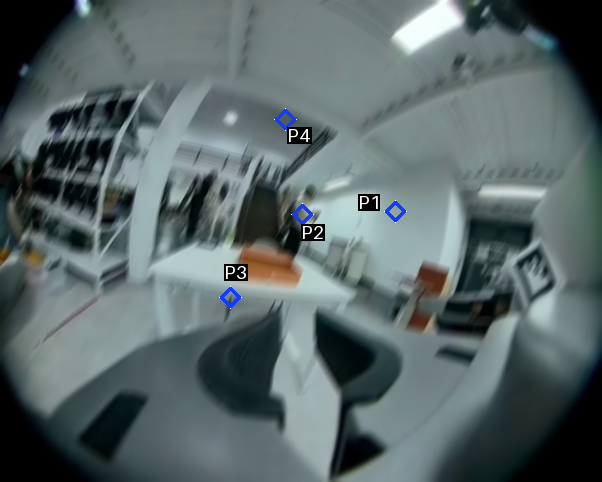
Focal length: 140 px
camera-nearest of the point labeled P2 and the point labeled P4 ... The point labeled P2
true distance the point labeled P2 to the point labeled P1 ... 194 centimetres
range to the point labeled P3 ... 44 centimetres
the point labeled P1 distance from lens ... 259 centimetres
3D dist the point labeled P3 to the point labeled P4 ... 758 centimetres
